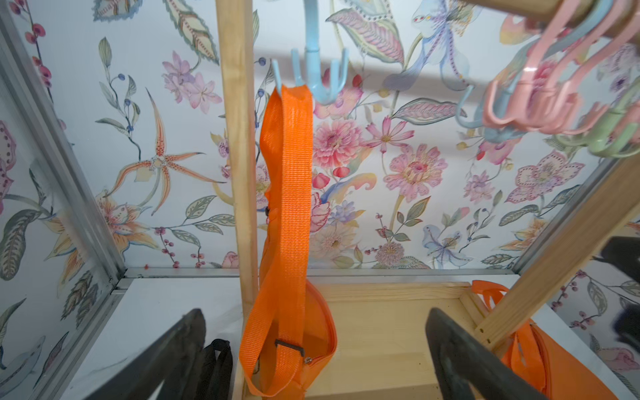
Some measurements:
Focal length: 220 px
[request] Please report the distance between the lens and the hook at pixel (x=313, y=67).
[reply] 17.5 centimeters
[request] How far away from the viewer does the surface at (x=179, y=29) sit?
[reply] 34.0 centimeters
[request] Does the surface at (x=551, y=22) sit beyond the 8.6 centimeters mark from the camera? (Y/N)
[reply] Y
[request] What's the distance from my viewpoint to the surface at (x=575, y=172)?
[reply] 58.1 centimeters
